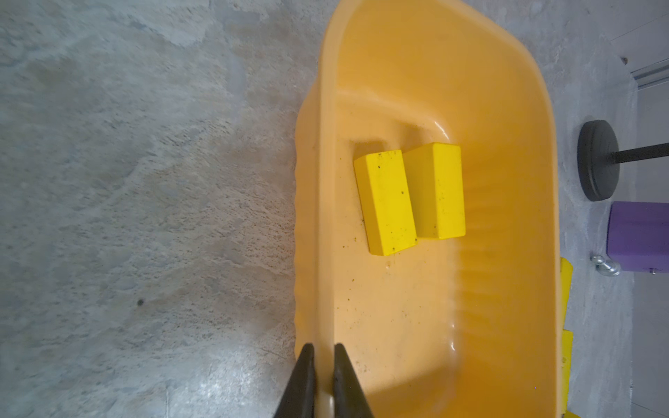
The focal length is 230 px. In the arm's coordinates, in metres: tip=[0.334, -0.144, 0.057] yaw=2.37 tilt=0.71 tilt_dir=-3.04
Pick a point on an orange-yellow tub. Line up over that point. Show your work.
Orange-yellow tub: pixel (442, 315)
Where the gripper would land: (288, 316)
Gap right in the image: about 0.135 m
Gap up in the image: about -0.020 m
Image right, in the arm's axes = (cos(yaw), sin(yaw)) = (cos(2.37), sin(2.37)) = (-0.717, 0.697)
Image up, in the arm's axes = (-sin(yaw), cos(yaw)) = (-0.697, -0.717)
Move = gap right * image right + gap up * image up = 0.135 * (-0.717, 0.697) + (-0.020) * (-0.697, -0.717) = (-0.083, 0.108) m
Goal = tip + move = (0.334, -0.144) + (-0.083, 0.108) = (0.251, -0.036) m
Distance to move = sqrt((-0.083)^2 + 0.108^2) = 0.136 m
Already lined up (within 0.02 m)? 0.136 >= 0.02, so no
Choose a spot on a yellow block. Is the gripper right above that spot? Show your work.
Yellow block: pixel (379, 169)
Where the gripper would land: (288, 316)
Gap right in the image: about 0.056 m
Gap up in the image: about 0.083 m
Image right, in the arm's axes = (cos(yaw), sin(yaw)) = (cos(2.37), sin(2.37)) = (-0.717, 0.697)
Image up, in the arm's axes = (-sin(yaw), cos(yaw)) = (-0.697, -0.717)
Move = gap right * image right + gap up * image up = 0.056 * (-0.717, 0.697) + 0.083 * (-0.697, -0.717) = (-0.098, -0.020) m
Goal = tip + move = (0.334, -0.144) + (-0.098, -0.020) = (0.236, -0.164) m
Distance to move = sqrt((-0.098)^2 + (-0.020)^2) = 0.100 m
Lined up (within 0.02 m)? 0.100 >= 0.02, so no
